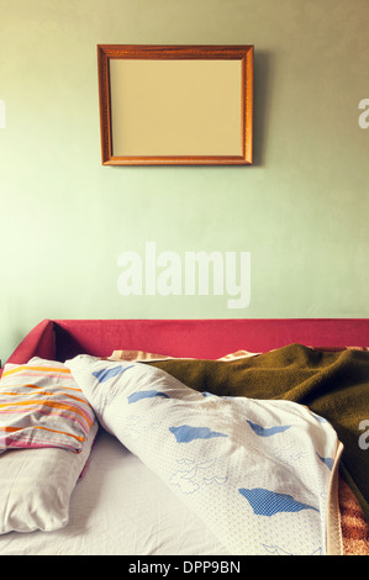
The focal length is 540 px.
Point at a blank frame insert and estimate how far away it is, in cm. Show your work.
Position in the image: (175, 107)
Edge pixels: (111, 106), (240, 109)
Span in the image = √((240 − 111)² + (109 − 106)²) = 129 px
Actual span ≈ 49.0 cm
Distance = focal length × actual span / span in the image = 540 × 49.0 / 129 = 205.1 cm
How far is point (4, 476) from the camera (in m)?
1.195
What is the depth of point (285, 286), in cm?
217.3
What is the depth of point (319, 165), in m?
2.126
